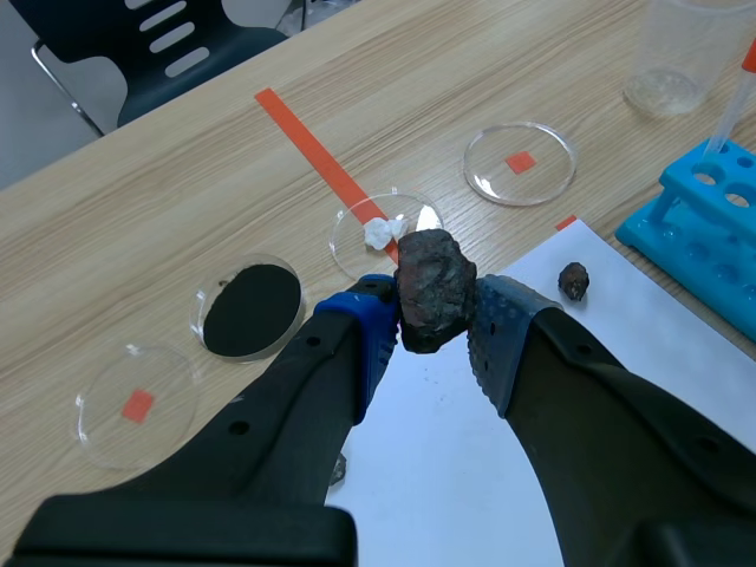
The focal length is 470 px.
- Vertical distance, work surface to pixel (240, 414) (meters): 0.217
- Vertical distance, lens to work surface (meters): 0.294
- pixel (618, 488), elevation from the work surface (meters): 0.199
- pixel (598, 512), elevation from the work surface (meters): 0.191
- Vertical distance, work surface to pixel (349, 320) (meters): 0.193
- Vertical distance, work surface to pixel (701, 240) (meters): 0.021
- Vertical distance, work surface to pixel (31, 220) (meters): 0.000
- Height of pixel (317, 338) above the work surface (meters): 0.198
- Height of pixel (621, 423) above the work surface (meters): 0.205
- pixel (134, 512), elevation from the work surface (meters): 0.238
